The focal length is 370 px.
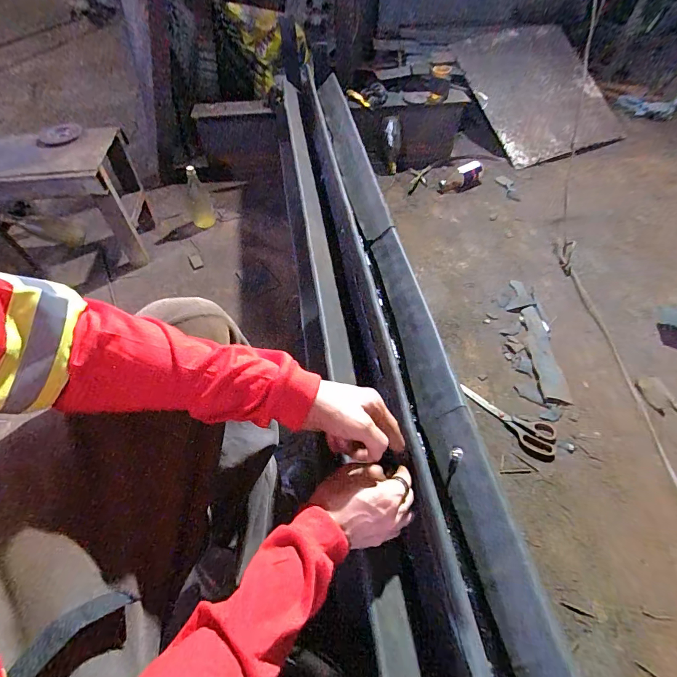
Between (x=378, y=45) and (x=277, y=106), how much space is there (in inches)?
24.61

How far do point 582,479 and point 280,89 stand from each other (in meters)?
1.408

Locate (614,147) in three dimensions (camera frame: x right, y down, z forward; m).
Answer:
(1.084, -0.750, 1.435)

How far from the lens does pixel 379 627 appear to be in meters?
0.343

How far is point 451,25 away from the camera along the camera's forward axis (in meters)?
1.483

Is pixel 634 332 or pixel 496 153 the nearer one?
pixel 634 332

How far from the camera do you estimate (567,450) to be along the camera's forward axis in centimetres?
74.0

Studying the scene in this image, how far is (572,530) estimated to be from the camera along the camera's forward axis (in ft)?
2.152

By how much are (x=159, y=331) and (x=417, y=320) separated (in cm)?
37.5

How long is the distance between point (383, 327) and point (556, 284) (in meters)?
0.751

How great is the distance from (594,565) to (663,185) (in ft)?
4.403

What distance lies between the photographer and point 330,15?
154.7cm

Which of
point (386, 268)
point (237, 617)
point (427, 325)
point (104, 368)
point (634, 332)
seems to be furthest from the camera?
point (634, 332)

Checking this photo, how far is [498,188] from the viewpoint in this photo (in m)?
1.284

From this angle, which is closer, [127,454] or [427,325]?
[127,454]

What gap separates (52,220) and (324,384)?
1.176m

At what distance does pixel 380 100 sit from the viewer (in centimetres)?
126.8

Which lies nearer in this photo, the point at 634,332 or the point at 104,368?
the point at 104,368

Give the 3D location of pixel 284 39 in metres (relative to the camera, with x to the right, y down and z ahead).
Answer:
(-0.183, -1.015, 1.242)

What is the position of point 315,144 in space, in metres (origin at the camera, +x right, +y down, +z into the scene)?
(-0.060, -0.506, 0.953)

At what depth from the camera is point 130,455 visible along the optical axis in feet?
1.303

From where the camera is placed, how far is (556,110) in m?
1.413

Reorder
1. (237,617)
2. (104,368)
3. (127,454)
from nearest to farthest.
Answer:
1. (237,617)
2. (104,368)
3. (127,454)
